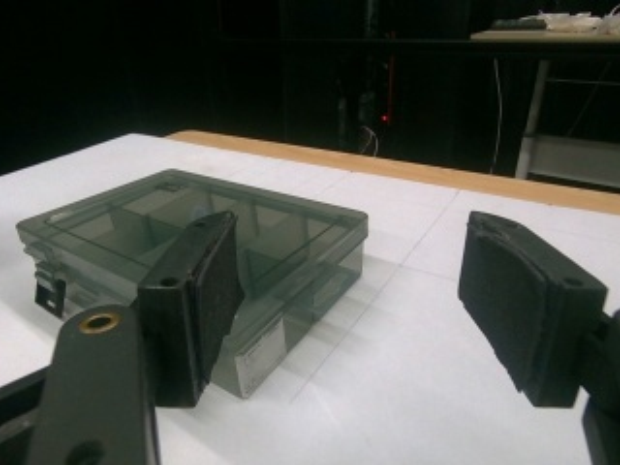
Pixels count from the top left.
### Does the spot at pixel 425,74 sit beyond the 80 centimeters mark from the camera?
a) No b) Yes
b

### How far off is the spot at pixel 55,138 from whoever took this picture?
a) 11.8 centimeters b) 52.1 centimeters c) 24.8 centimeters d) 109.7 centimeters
d

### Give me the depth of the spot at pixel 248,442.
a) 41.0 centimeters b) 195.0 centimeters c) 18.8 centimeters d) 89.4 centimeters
c

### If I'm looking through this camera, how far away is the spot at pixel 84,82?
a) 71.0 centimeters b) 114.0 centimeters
b

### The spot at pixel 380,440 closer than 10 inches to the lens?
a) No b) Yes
b

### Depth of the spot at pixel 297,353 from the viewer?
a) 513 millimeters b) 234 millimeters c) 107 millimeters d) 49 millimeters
b

